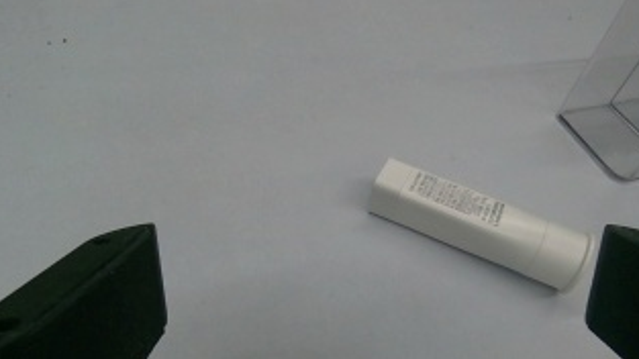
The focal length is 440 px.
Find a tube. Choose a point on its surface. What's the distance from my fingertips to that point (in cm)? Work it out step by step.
Where the fingertips would meet: pixel (386, 244), depth ≈ 11.2 cm
Tube: pixel (480, 223), depth ≈ 17.8 cm
Forward = object depth - fingertip depth = 17.8 - 11.2 = 6.6 cm
Right of the fingertips ≈ 4.4 cm
Down from the fingertips ≈ -0.7 cm
Total distance = √(forward² + right² + down²) = √(6.6² + 4.4² + (-0.7)²) = 8.0 cm
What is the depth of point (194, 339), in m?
0.157
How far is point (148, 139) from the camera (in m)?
0.210
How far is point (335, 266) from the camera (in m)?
0.182
